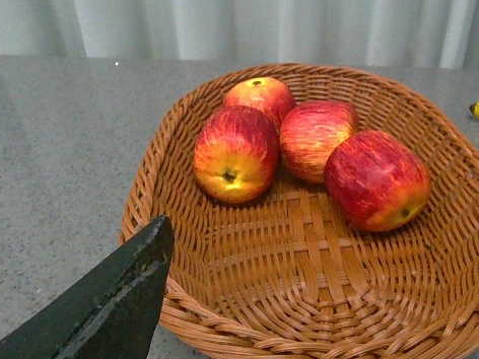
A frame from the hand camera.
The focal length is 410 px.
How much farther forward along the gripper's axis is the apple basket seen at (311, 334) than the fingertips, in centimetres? 6.1 centimetres
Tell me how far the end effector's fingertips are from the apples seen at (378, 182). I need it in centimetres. 16.7 centimetres
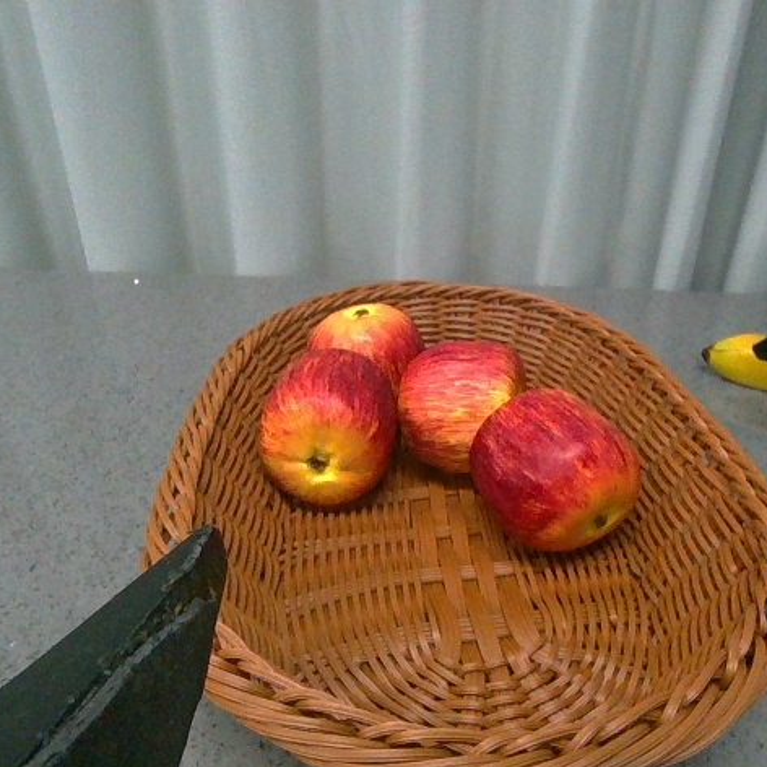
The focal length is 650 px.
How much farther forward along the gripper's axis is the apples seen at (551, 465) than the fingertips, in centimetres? 13.8 centimetres
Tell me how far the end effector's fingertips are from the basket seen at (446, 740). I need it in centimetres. 8.1 centimetres
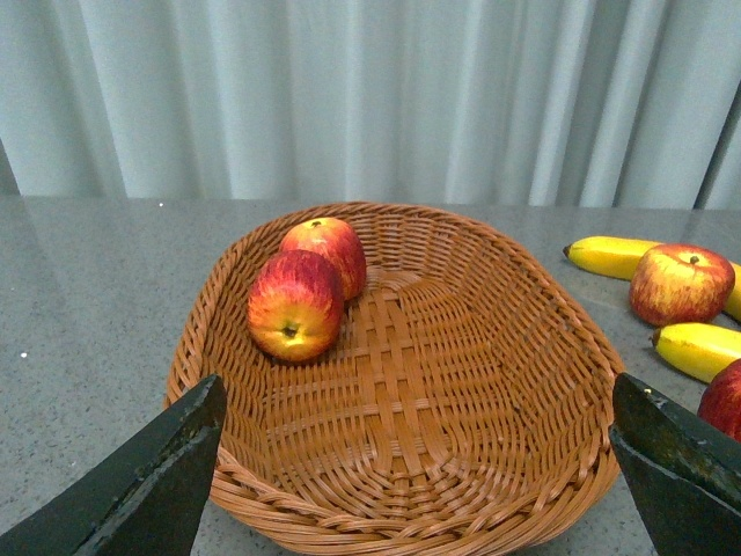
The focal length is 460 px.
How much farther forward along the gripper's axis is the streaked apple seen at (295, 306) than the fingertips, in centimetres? 16.9 centimetres
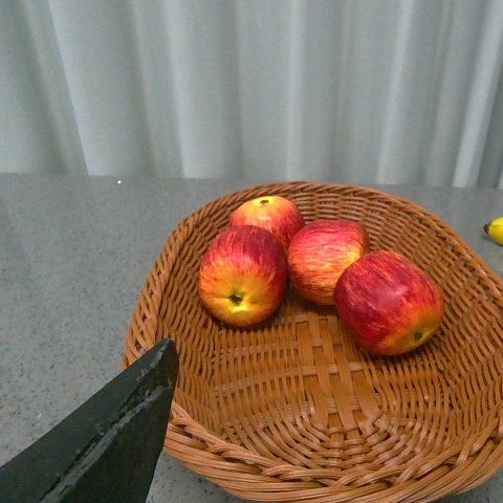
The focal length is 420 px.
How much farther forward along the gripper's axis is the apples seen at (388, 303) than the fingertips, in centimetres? 13.6 centimetres
